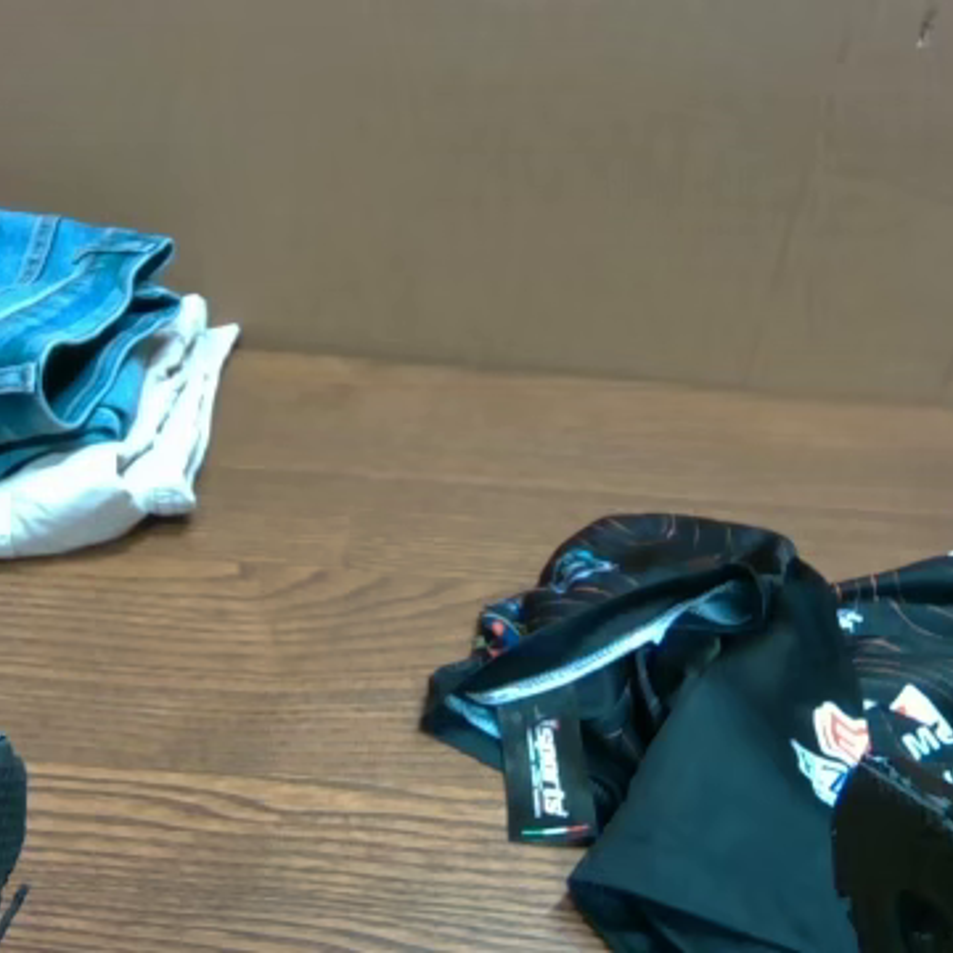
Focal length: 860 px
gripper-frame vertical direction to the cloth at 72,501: down
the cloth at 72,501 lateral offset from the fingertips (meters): left 0.16
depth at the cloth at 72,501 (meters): 0.38
